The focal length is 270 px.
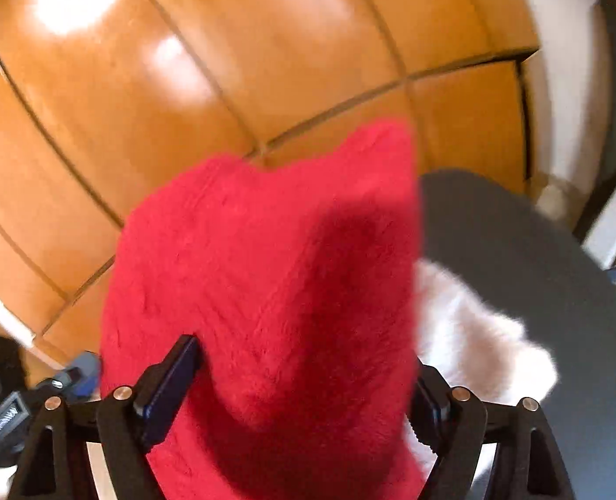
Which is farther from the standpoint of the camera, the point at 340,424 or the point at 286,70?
the point at 286,70

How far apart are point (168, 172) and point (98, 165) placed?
0.155 meters

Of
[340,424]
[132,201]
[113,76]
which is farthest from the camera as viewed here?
[132,201]

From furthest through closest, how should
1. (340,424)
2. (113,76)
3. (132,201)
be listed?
1. (132,201)
2. (113,76)
3. (340,424)

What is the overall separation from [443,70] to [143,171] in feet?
2.169

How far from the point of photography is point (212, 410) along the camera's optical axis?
0.097 m

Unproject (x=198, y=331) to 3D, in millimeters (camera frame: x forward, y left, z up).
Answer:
(114, 50, -37)

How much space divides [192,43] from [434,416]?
1.782ft

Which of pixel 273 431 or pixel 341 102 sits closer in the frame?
pixel 273 431

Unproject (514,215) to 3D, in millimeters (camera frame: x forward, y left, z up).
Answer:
(316, -308, 55)

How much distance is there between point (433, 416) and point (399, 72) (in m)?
0.575

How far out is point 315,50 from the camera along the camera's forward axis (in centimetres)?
38.9

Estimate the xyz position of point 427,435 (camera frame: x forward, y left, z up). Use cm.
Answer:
(6.5, -3.9, -5.8)

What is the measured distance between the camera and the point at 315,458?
7.7cm

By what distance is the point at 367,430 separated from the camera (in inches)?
3.06

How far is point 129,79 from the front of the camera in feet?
1.088

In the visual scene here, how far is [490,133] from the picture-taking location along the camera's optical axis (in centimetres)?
54.7

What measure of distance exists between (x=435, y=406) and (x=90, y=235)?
2.098 feet

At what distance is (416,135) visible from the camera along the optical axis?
52.1cm

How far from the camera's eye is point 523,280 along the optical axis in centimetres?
24.8

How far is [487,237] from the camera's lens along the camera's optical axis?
1.033 ft

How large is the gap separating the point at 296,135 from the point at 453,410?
489mm

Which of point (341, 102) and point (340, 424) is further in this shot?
point (341, 102)
